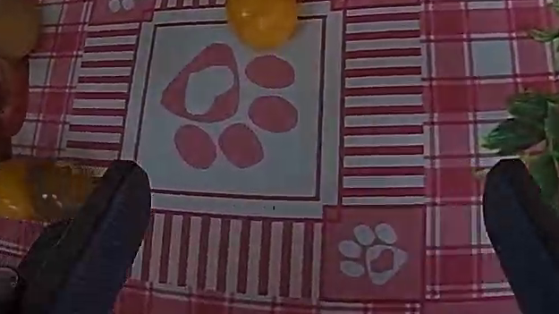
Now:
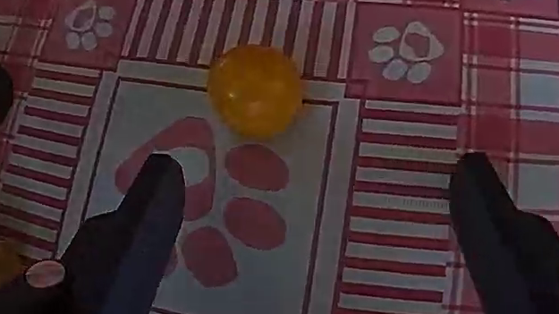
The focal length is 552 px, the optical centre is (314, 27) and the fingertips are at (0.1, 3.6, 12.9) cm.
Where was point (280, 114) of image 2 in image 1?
[283, 29]
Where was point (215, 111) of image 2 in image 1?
[235, 35]
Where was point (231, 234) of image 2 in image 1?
[255, 125]
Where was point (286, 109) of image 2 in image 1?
[286, 25]
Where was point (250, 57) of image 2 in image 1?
out of view
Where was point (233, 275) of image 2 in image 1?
[261, 156]
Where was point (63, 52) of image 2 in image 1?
[107, 15]
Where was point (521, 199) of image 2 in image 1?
[477, 68]
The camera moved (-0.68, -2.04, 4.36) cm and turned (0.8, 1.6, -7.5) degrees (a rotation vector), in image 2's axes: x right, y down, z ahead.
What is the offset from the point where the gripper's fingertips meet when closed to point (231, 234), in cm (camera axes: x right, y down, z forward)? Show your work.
In image 1: (255, 125)
Lens distortion: too large to triangulate
Depth by eye ≈ 12.7 cm
Right of the camera ≈ -2.0 cm
Down from the camera ≈ 5.1 cm
Offset = (right, down, depth) − fingertips = (-2.0, 5.1, 12.7) − (0.1, 3.6, 12.9) = (-2.1, 1.5, -0.2) cm
Between the fingers? maybe
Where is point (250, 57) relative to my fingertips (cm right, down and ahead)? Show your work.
In image 1: out of view, so can't triangulate
Depth by eye ≈ 13.0 cm
Right of the camera = (x − centre x) × depth / focal length = (250 − 314) × 13.0 / 552 = -1.5 cm
Down from the camera = (y − centre y) × depth / focal length = (57 − 27) × 13.0 / 552 = 0.7 cm
Offset = (right, down, depth) − fingertips = (-1.5, 0.7, 13.0) − (0.1, 3.6, 12.9) = (-1.6, -2.9, 0.1) cm
Between the fingers? no
